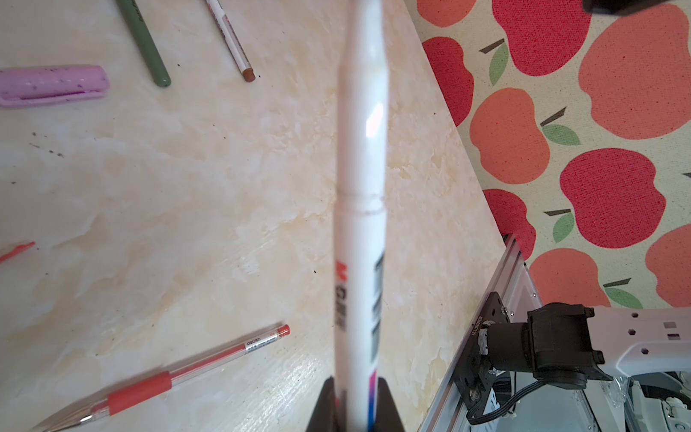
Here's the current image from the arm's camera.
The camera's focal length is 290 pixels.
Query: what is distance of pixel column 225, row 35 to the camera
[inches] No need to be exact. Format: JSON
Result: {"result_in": 11}
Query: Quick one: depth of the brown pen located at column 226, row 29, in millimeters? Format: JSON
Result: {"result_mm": 270}
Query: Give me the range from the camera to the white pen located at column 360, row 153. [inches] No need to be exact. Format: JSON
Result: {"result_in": 2}
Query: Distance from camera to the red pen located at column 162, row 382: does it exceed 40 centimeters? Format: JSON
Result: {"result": false}
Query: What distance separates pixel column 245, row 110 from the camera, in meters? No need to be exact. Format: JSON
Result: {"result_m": 0.27}
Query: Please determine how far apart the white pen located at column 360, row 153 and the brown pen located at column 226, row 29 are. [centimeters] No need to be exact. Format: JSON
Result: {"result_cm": 29}
